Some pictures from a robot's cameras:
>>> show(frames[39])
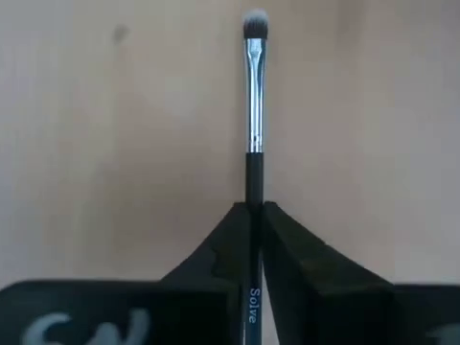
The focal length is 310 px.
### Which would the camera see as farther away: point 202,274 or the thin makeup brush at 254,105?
the thin makeup brush at 254,105

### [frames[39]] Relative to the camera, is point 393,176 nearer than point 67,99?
no

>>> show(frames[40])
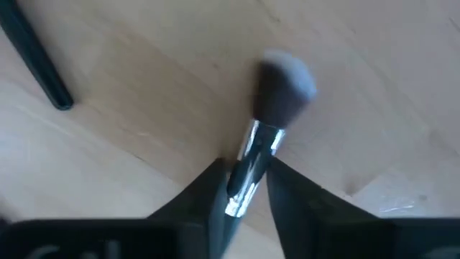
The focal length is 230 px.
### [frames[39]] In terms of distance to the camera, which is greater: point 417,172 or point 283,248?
point 417,172

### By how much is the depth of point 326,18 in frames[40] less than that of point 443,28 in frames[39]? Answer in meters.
0.047 meters

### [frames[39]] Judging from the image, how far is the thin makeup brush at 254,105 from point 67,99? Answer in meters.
0.067 meters

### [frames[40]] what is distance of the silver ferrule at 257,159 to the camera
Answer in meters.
0.101 meters

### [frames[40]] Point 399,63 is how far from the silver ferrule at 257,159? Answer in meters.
0.077 meters

